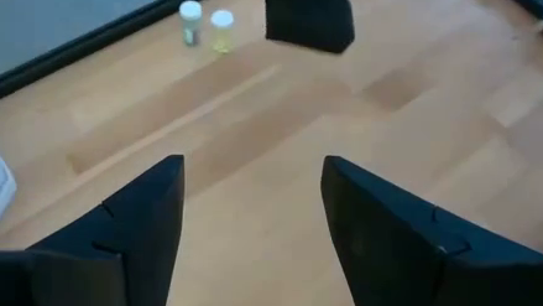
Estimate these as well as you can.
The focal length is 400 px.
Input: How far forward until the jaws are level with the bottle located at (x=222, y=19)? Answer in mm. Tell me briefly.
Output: About 400 mm along the axis.
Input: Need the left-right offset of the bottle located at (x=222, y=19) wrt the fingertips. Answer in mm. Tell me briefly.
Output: About 5 mm to the left, I think.
